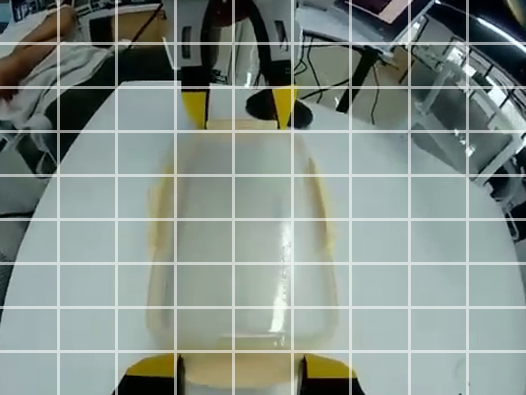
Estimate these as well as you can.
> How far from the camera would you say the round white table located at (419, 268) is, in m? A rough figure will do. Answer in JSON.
{"value_m": 0.26}
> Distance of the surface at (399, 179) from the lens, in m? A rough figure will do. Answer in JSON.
{"value_m": 0.36}
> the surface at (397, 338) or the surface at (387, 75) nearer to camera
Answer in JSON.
{"value": "surface at (397, 338)"}
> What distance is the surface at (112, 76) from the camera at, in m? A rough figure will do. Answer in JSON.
{"value_m": 0.57}
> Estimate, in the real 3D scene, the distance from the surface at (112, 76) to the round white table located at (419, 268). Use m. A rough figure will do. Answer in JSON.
{"value_m": 0.88}
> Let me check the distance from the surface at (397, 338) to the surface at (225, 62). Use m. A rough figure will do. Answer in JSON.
{"value_m": 1.92}
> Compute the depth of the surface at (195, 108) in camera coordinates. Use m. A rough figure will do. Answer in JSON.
{"value_m": 0.18}
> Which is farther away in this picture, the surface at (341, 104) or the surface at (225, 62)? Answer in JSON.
{"value": "surface at (225, 62)"}
